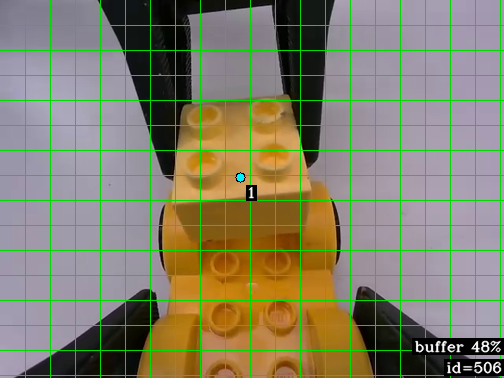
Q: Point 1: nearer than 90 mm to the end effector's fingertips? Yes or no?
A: yes
